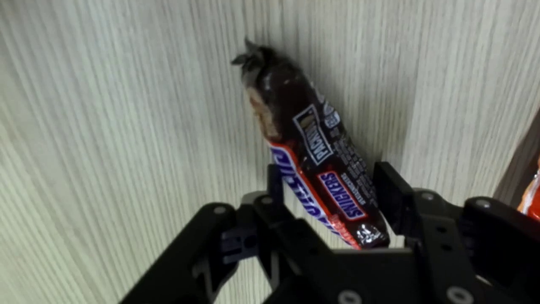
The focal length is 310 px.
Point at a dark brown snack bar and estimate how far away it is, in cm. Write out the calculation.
Location: (321, 164)
Endpoints: (277, 164), (344, 127)
Span in the image = √((344 − 277)² + (164 − 127)²) = 77 px
Physical span ≈ 3.5 cm
Distance from the camera = focal length × physical span ÷ span in the image = 310 × 3.5 ÷ 77 = 14.1 cm
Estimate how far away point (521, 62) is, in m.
0.145
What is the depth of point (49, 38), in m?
0.142
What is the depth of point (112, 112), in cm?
15.8
